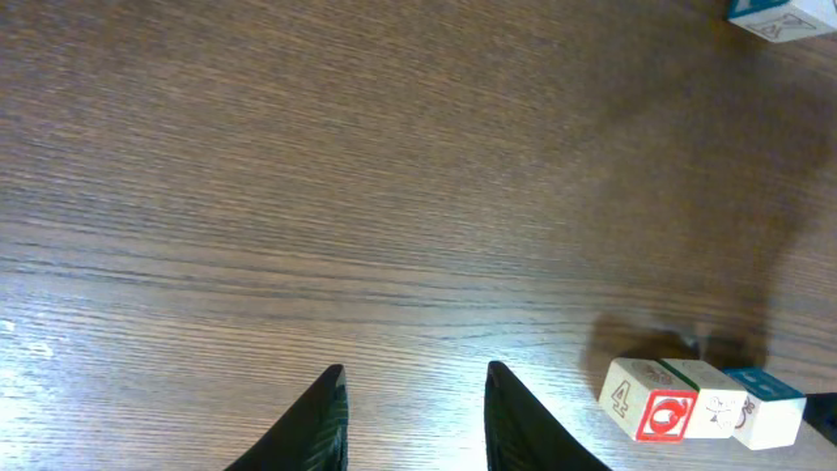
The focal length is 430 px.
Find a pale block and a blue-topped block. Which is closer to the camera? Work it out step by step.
Pale block: at (722, 394), depth ≈ 21.5 cm
Blue-topped block: at (760, 383), depth ≈ 23.8 cm
Depths: 21.5 < 23.8
Closer: pale block
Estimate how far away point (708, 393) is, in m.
0.21
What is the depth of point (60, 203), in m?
0.16
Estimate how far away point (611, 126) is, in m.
0.20
